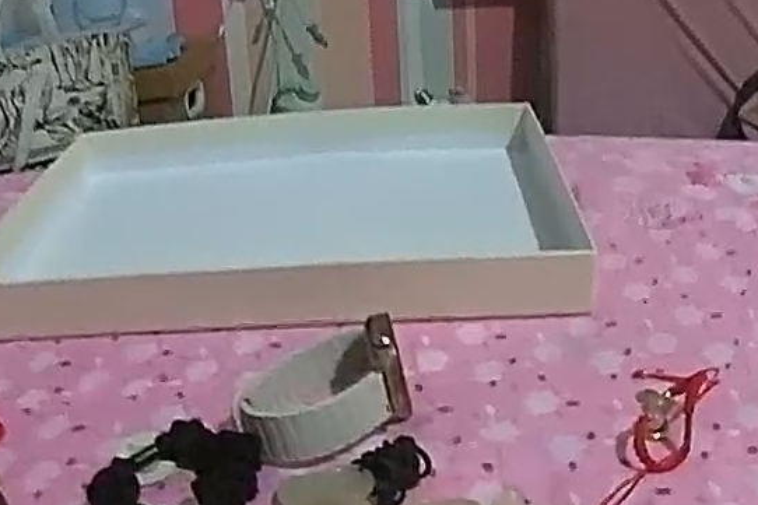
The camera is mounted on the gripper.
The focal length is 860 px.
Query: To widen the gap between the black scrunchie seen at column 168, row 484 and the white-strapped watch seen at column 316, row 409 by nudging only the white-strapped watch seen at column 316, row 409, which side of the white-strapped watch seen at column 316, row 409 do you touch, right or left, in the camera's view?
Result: Left
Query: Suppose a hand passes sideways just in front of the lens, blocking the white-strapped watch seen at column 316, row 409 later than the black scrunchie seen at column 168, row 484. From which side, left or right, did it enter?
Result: Left
